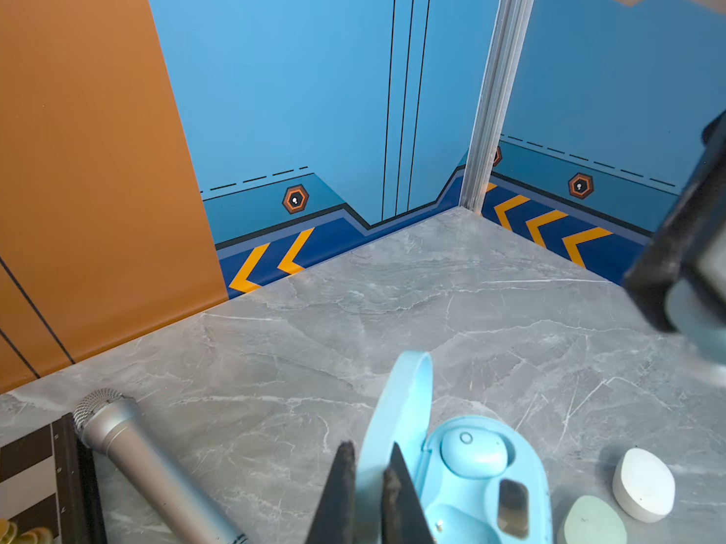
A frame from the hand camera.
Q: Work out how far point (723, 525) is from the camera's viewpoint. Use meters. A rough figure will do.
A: Estimated at 0.29 meters.
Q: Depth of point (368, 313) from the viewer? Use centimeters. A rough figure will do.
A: Close to 49 centimeters.
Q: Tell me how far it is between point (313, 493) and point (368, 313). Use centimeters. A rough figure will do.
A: The distance is about 24 centimeters.
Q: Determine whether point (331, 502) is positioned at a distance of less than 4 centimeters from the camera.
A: no
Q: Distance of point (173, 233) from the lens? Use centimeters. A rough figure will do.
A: 44 centimeters, roughly.
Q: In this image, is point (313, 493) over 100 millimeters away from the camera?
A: yes
